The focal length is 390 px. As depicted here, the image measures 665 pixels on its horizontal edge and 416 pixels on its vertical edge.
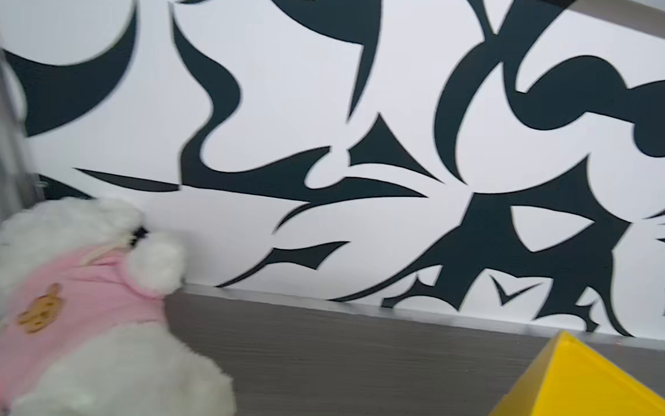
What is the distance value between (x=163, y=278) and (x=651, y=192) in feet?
1.845

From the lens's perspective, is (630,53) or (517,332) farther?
(517,332)

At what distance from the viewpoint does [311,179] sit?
42.9cm

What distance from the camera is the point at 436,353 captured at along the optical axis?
0.476 m

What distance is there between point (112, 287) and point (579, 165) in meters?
0.495

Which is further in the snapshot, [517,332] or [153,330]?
[517,332]

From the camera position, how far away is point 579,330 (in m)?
0.578

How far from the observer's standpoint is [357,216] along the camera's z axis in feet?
1.502

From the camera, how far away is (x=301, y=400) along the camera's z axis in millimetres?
401

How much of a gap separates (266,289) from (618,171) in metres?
0.456

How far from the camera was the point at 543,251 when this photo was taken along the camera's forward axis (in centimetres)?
49.8

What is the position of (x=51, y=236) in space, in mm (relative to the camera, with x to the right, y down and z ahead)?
(-239, 24, 353)

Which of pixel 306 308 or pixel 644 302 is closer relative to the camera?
pixel 306 308

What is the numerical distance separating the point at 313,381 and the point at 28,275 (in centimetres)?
27.3

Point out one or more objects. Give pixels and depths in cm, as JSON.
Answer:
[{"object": "plush toy", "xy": [71, 326], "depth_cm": 31.5}]

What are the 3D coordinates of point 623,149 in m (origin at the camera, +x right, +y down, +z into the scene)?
(0.338, -0.064, 0.423)

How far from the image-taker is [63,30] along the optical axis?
34.4 centimetres

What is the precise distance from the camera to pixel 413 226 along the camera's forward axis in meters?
0.469
